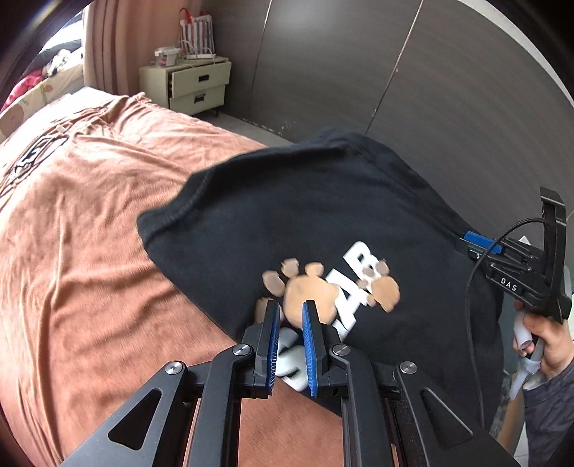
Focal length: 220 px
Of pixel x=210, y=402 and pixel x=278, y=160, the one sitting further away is pixel x=278, y=160.
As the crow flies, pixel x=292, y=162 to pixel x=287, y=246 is 10.3 cm.
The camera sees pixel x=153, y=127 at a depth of 32.2 cm.
